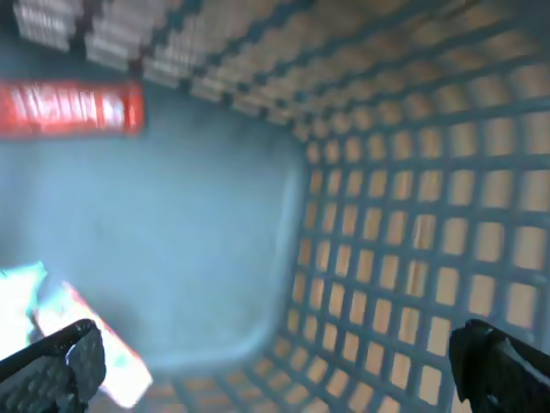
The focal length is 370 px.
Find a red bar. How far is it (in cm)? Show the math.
Pixel: (18, 110)
Endpoints: (29, 138), (30, 82)
Size in pixels = √((30 − 29)² + (138 − 82)²) = 56 px
Actual size ≈ 3.5 cm
Depth = focal length × actual size / size in pixels = 370 × 3.5 / 56 = 23.1 cm
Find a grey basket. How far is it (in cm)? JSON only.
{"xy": [440, 102], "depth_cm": 24.3}
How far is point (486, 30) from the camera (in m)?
0.173
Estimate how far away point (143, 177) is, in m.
0.285
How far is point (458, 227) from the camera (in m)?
0.255
